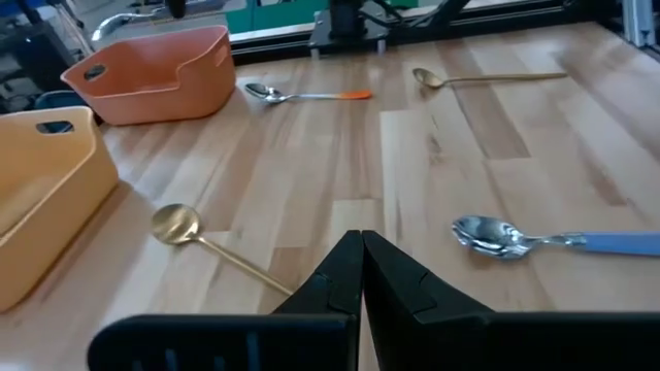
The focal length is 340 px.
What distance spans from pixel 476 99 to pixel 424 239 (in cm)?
21.7

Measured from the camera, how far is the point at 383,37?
520 mm

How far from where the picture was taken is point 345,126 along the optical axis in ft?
1.26

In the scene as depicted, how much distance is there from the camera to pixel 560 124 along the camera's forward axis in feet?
1.07

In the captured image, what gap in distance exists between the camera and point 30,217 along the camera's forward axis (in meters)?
0.26

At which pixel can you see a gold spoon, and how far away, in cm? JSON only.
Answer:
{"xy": [175, 223], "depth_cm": 28.6}

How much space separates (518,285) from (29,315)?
1.167 feet

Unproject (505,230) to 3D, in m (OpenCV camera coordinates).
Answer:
(0.120, 0.029, 0.230)

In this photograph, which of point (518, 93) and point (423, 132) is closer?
point (423, 132)

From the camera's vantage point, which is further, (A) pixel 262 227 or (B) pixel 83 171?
(B) pixel 83 171

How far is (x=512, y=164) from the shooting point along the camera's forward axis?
29.5 centimetres

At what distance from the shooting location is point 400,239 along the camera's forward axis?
9.97 inches

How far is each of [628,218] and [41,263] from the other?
45.6cm

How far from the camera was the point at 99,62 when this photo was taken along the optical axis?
0.49 metres

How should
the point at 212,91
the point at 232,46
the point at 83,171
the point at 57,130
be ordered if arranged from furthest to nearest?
the point at 232,46 > the point at 212,91 > the point at 57,130 > the point at 83,171

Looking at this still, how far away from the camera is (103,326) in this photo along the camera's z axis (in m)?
0.24

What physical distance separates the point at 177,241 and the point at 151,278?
1.39 inches

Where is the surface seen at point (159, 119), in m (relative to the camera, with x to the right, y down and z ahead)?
(-0.235, -0.095, 0.452)
